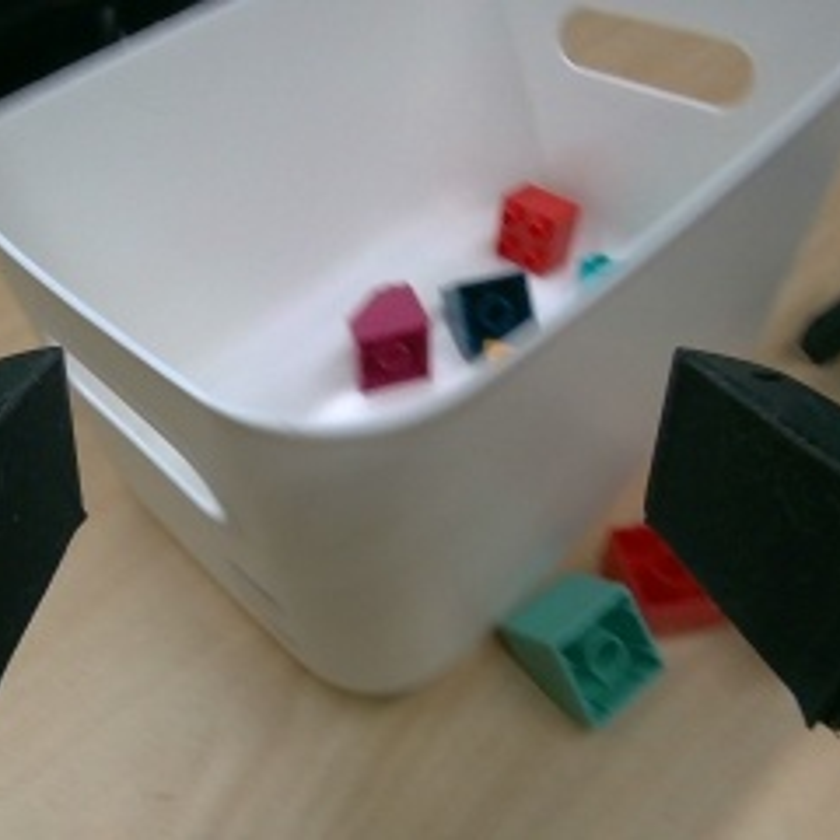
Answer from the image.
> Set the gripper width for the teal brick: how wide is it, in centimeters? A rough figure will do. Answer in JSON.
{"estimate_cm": 4}
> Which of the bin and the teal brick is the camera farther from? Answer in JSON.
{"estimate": "bin"}
